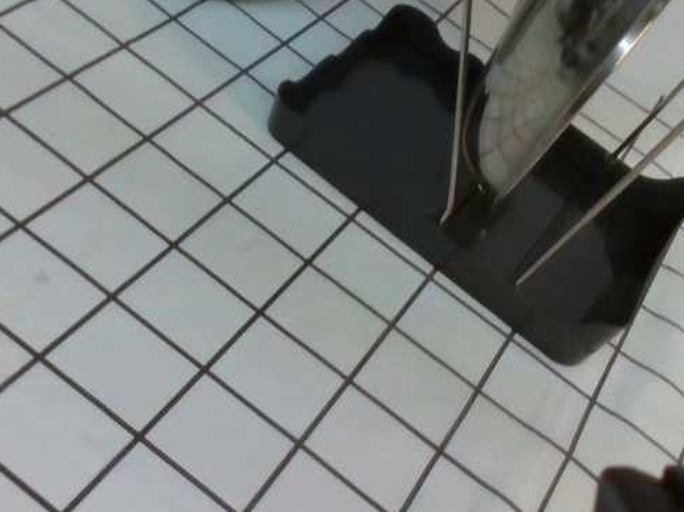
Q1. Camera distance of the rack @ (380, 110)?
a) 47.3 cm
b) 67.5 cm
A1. a

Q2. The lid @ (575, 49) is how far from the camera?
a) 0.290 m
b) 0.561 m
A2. a

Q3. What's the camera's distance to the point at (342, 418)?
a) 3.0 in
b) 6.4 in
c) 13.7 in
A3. c

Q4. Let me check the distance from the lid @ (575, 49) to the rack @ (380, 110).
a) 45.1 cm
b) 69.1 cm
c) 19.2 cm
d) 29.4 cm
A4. c

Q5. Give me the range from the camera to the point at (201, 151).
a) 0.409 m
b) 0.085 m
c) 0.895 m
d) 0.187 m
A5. a

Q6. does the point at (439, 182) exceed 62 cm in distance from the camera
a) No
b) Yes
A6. a

